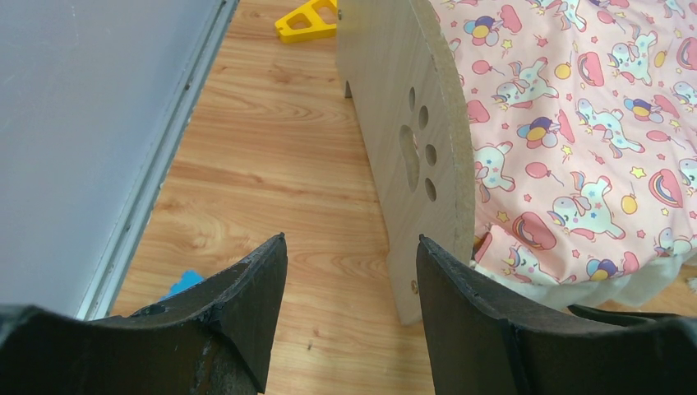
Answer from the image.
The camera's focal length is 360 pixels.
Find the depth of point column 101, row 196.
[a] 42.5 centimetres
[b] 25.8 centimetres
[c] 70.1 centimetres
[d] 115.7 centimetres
a

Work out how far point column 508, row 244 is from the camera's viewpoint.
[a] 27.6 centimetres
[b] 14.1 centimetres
a

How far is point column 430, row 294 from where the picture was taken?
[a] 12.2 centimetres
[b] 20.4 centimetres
a

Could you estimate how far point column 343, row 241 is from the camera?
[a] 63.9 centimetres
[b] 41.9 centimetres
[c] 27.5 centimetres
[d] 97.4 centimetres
b

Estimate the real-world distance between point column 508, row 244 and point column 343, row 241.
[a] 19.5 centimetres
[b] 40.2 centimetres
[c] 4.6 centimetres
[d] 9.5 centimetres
a

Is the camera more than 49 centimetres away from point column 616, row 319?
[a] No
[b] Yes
a

